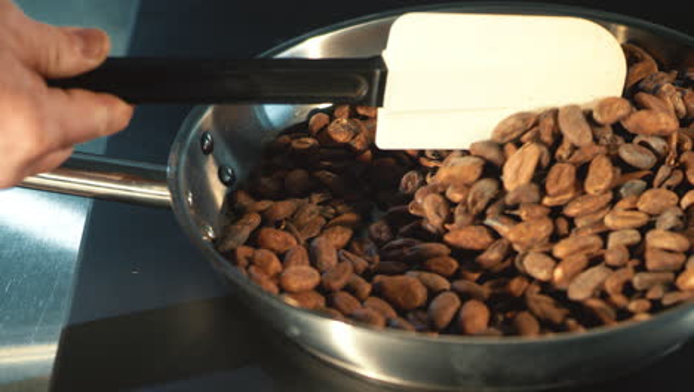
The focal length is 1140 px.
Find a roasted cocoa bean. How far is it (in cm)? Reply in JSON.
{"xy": [402, 291], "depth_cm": 51.8}
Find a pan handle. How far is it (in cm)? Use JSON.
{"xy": [106, 180], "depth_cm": 54.2}
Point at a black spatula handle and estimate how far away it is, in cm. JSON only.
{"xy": [236, 80], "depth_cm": 50.2}
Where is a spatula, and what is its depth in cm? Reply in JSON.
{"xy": [405, 80], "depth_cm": 55.4}
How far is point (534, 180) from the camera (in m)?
0.555
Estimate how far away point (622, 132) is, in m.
0.583
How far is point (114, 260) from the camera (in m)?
0.587
